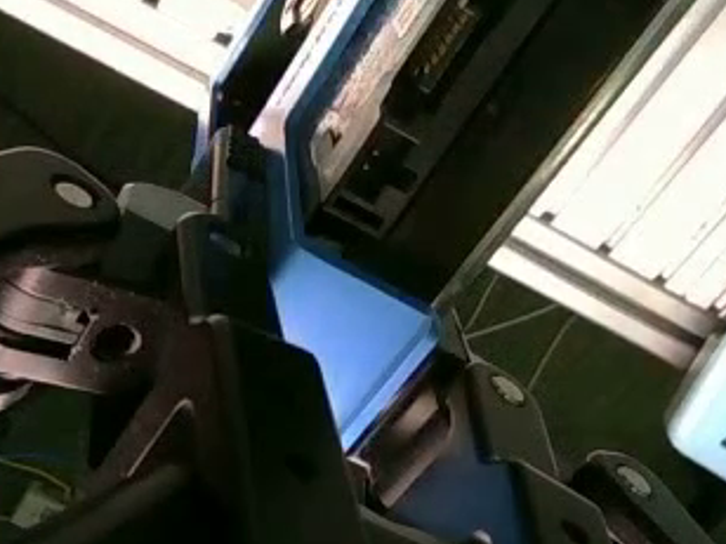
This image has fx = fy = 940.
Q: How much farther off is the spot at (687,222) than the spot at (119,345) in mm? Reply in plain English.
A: Depth difference is 424 mm.
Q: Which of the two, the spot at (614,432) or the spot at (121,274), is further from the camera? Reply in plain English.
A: The spot at (614,432) lies farther out.
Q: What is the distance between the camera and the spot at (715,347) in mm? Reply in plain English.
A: Depth: 545 mm.
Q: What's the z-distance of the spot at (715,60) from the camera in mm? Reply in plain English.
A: It's roughly 493 mm from the lens.
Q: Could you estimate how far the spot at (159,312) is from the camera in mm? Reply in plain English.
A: The camera is 111 mm from the spot at (159,312).
